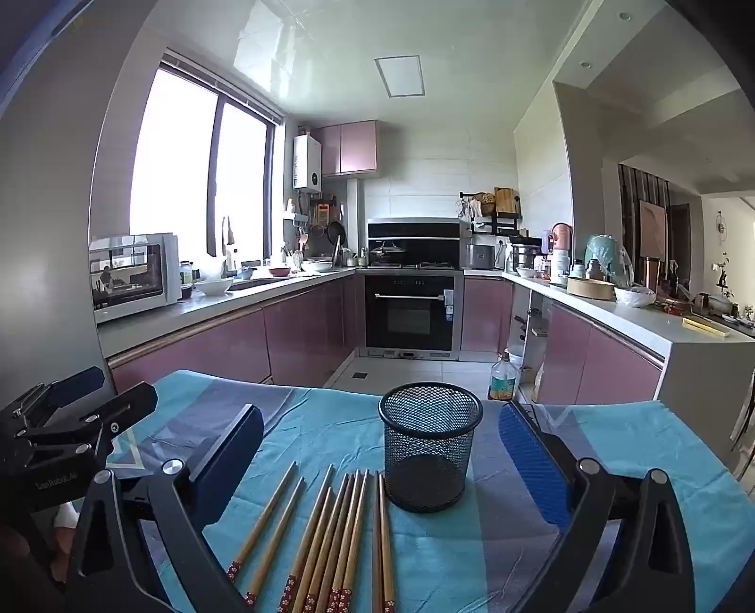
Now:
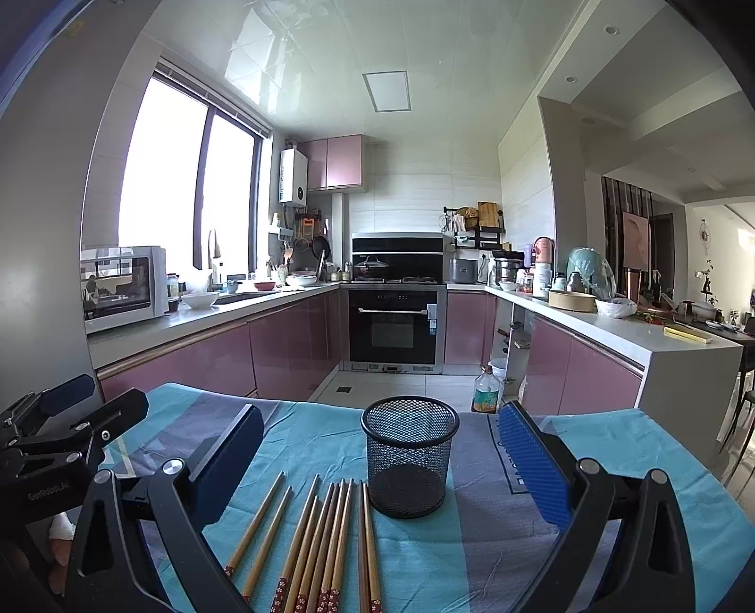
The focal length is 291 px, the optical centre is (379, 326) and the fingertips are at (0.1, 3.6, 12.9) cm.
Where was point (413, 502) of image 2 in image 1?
[431, 495]
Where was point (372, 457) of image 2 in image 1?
[389, 447]
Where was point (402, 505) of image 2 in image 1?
[420, 498]
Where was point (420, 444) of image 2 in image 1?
[440, 434]
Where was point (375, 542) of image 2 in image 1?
[390, 538]
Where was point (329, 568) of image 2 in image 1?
[341, 566]
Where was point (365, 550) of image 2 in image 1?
[380, 547]
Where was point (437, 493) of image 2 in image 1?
[456, 487]
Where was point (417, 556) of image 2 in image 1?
[434, 554]
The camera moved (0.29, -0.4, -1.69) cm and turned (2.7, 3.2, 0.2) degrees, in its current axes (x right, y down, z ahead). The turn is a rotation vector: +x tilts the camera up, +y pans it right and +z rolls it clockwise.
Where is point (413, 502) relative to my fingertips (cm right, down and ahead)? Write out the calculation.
Match in image 1: (431, 495)
Lens distortion: too large to triangulate
Depth ≈ 23.2 cm
Right of the camera ≈ 3.2 cm
Down from the camera ≈ 16.3 cm
From the fingertips = (right, down, depth) - fingertips = (3.2, 16.3, 23.2) - (0.1, 3.6, 12.9) = (3.1, 12.7, 10.3) cm
Between the fingers? no
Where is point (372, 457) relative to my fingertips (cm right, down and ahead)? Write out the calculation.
Match in image 1: (389, 447)
Lens distortion: small
With the camera's turn undone = (389, 447) rotated by (-2.7, -3.2, -0.2) degrees = (373, 463)
Disparity in y = 463 - 457 = 6 px, too small to triangulate
Depth ≈ 24.1 cm
Right of the camera ≈ -0.6 cm
Down from the camera ≈ 11.7 cm
From the fingertips = (right, down, depth) - fingertips = (-0.6, 11.7, 24.1) - (0.1, 3.6, 12.9) = (-0.7, 8.1, 11.2) cm
Between the fingers? no
